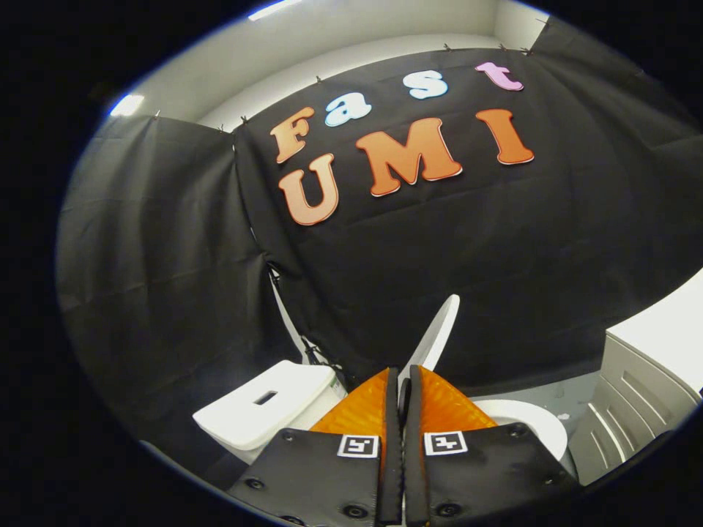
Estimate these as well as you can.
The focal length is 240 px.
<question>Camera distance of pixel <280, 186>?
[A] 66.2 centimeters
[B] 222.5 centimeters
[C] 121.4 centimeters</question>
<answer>[C]</answer>
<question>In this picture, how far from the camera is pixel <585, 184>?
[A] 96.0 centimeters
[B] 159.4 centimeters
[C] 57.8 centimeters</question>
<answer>[C]</answer>
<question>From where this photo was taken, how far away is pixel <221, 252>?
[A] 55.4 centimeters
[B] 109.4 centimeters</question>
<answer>[B]</answer>
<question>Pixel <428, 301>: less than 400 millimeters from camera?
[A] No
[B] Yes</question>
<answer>[A]</answer>
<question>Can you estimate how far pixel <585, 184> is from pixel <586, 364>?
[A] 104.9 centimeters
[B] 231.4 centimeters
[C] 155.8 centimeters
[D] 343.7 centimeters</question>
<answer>[A]</answer>
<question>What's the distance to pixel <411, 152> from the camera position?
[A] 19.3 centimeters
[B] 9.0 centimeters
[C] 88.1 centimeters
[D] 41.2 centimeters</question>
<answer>[C]</answer>
